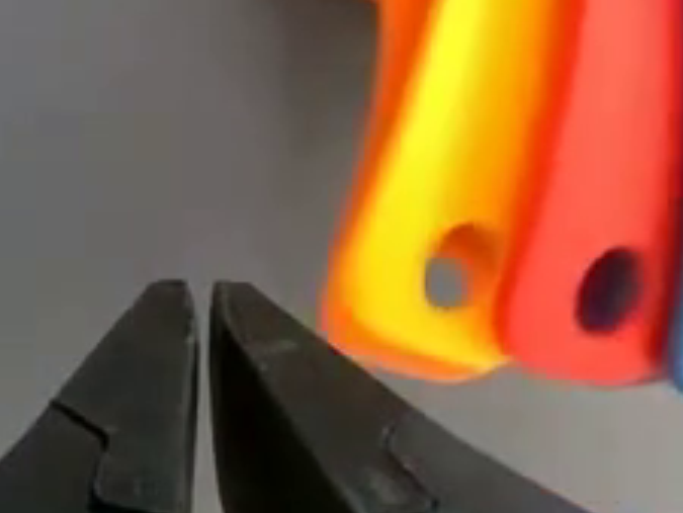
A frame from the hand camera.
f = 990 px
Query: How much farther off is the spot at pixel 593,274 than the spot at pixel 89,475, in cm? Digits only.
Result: 6
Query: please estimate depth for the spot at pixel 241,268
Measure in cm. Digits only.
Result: 16
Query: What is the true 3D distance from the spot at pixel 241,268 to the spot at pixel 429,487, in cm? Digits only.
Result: 10
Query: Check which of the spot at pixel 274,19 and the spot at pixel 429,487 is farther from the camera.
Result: spot at pixel 274,19
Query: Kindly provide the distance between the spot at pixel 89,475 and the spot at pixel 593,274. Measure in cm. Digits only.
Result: 8
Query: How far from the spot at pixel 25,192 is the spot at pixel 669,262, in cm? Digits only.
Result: 9
